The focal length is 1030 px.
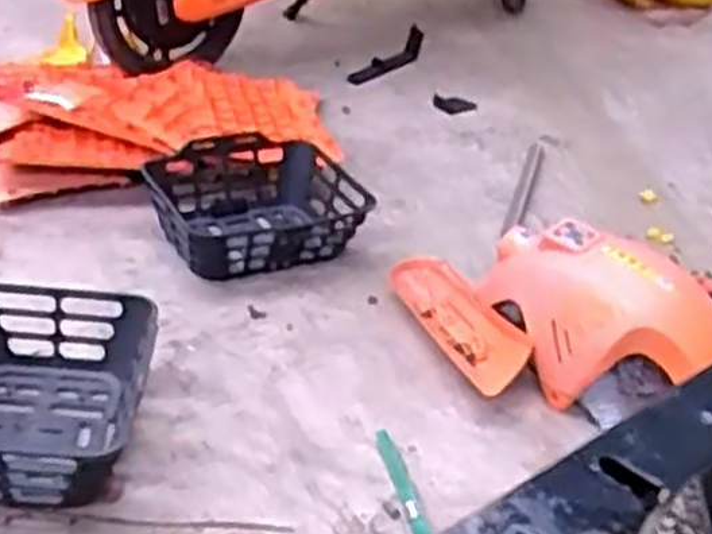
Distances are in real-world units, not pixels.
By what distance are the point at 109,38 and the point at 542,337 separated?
4.686 ft

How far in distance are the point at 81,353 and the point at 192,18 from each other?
122.8 cm

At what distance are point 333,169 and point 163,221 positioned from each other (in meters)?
0.351

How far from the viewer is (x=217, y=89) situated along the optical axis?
2.184 meters

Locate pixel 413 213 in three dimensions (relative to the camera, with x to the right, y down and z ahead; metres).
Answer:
(0.108, -0.101, 1.954)

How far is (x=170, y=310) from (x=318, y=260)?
31.5cm

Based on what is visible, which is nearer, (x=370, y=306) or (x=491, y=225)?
(x=370, y=306)

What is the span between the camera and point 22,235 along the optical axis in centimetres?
174.7

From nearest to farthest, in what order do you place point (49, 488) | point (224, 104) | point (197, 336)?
point (49, 488) < point (197, 336) < point (224, 104)

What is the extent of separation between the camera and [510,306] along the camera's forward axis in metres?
1.613

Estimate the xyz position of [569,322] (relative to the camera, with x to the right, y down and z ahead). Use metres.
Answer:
(0.299, 0.078, 1.458)

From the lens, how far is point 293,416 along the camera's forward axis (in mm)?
1408

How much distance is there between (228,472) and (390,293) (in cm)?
51.3

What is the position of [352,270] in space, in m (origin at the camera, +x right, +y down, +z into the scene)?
(-0.006, 0.006, 1.803)

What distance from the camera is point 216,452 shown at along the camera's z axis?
1332 mm

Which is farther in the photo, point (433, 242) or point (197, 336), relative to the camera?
point (433, 242)

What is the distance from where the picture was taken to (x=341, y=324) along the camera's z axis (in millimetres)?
1683

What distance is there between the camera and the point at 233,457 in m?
1.336

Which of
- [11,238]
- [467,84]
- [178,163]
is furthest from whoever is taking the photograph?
[467,84]

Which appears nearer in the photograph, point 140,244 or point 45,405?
point 45,405

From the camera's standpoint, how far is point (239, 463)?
4.355 feet

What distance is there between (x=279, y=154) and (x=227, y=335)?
1.567ft

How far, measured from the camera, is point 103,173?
1901 millimetres
